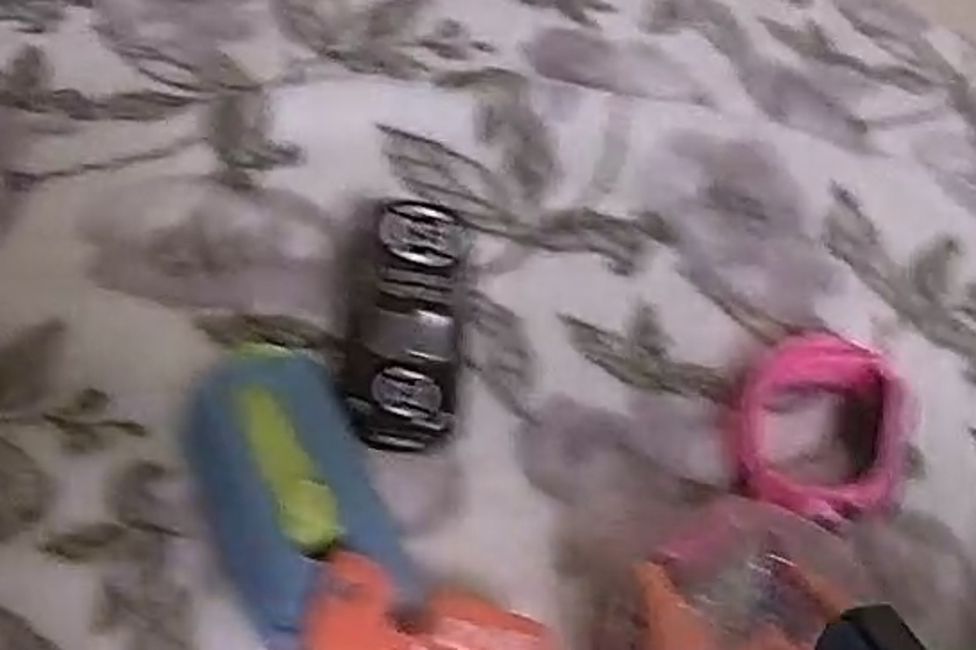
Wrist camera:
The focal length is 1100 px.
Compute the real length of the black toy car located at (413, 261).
I'd put the black toy car located at (413, 261) at 6.7 cm.
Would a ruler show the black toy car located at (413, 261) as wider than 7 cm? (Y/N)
N.
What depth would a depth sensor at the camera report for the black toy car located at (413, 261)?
About 28.4 cm.
